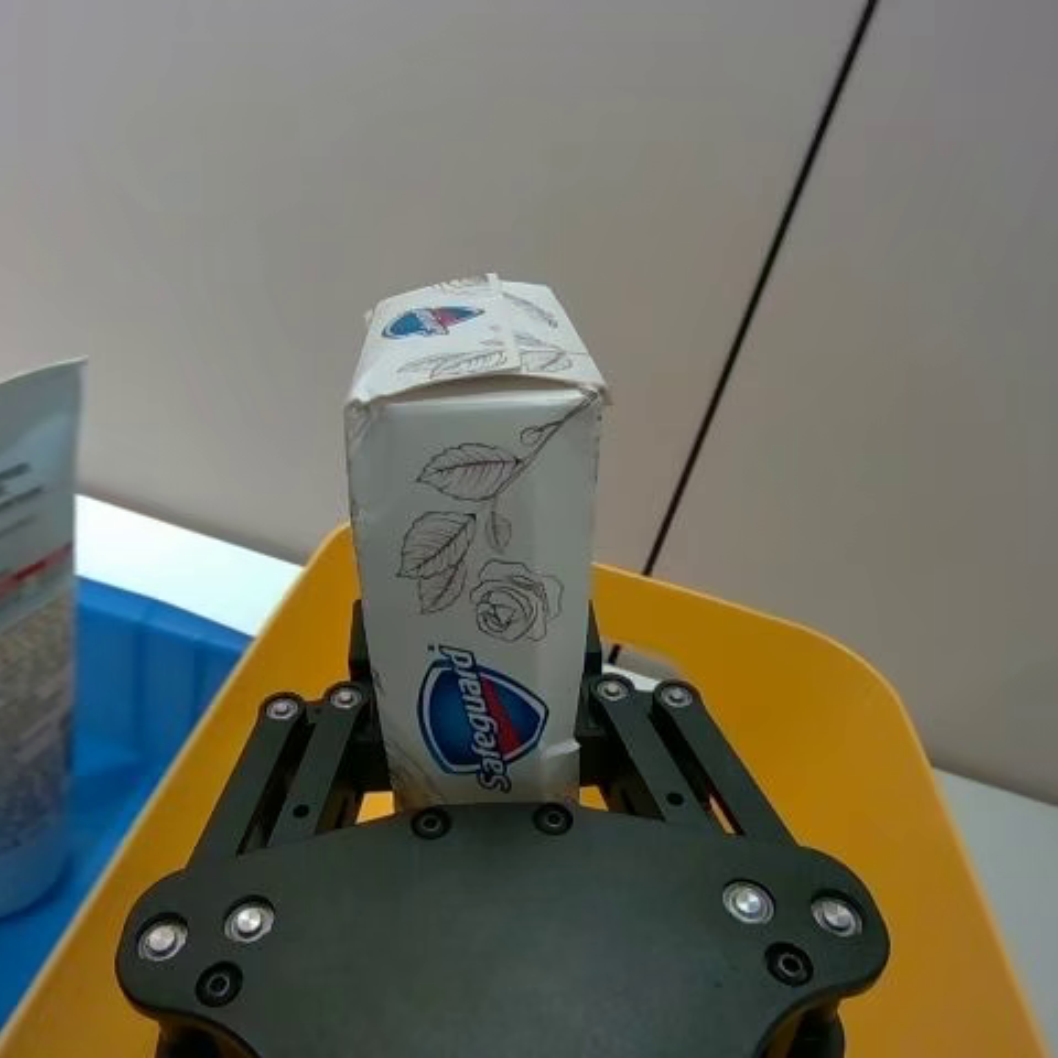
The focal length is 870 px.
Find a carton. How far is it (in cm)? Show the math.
Position in the image: (477, 395)
Edge pixels: (355, 541), (589, 541)
Apparent span = 589 - 355 = 234 px
Real span ≈ 3.3 cm
Distance from the camera = focal length · real span / apparent span = 870 · 3.3 / 234 = 12.3 cm
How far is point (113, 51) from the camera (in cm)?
38.3
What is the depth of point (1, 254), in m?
0.442
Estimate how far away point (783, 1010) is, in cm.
9.6
